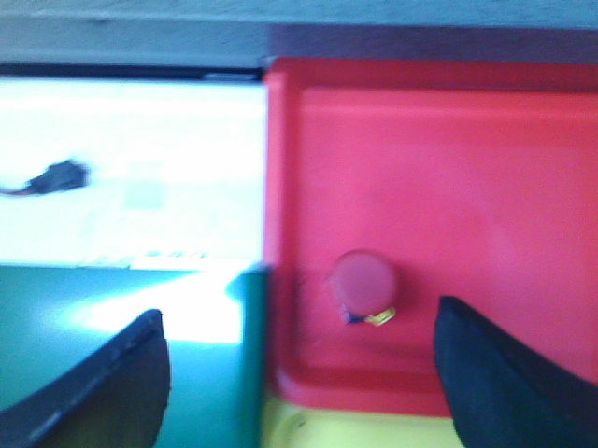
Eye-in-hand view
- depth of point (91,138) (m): 0.361
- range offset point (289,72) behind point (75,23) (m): 0.049
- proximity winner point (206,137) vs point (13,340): point (13,340)
